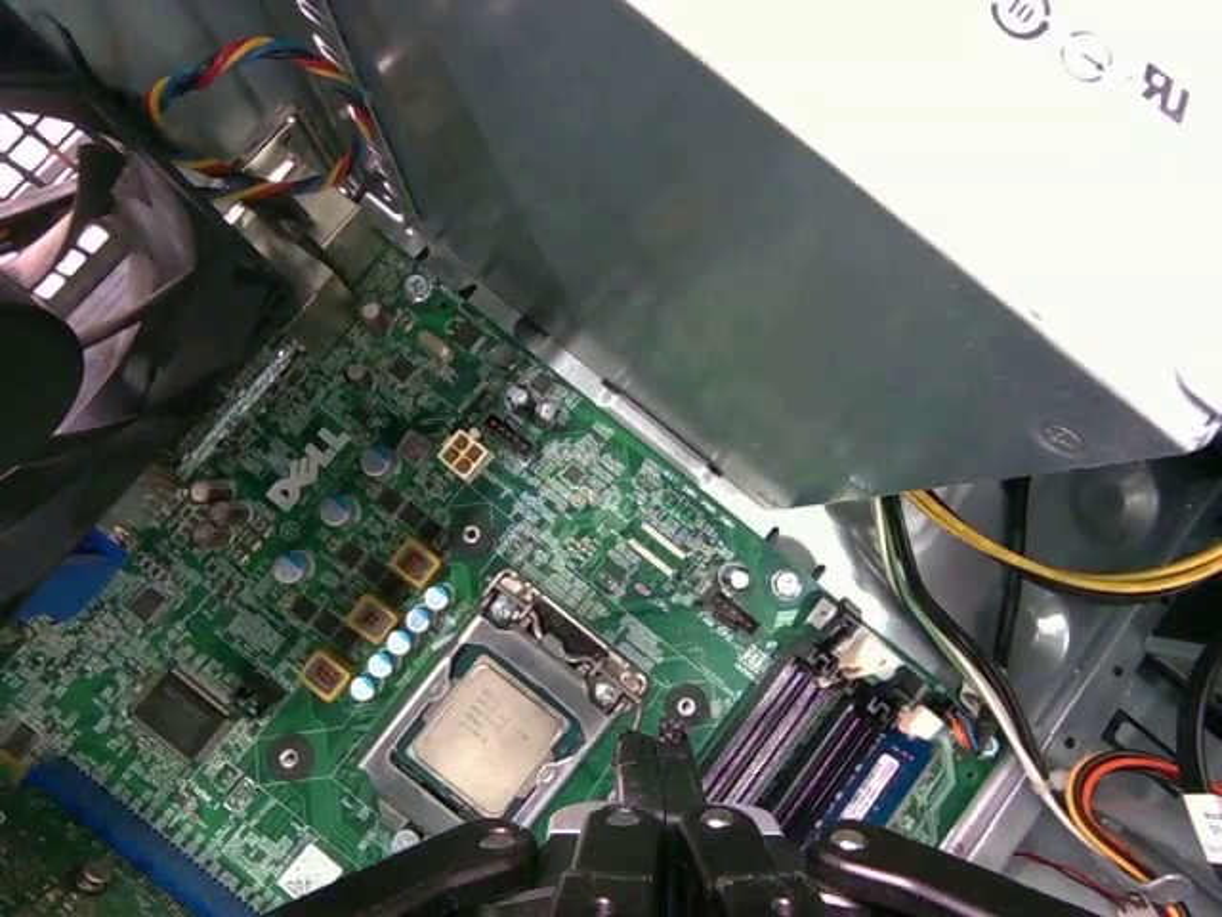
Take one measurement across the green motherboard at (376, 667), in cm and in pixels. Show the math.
Actual span ≈ 16.0 cm
Opposite edges: (212, 878), (587, 400)
Span in pixels = √((587 − 212)² + (878 − 400)²) = 608 px
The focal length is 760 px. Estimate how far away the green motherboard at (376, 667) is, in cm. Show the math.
Distance = focal length × actual span ÷ span in pixels = 760 × 16.0 ÷ 608 = 20.0 cm
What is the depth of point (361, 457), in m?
0.202
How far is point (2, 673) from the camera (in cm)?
19.4
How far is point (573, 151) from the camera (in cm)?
11.2
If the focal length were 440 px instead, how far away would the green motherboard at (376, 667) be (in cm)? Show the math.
Distance = focal length × actual span ÷ span in pixels = 440 × 16.0 ÷ 608 = 11.6 cm
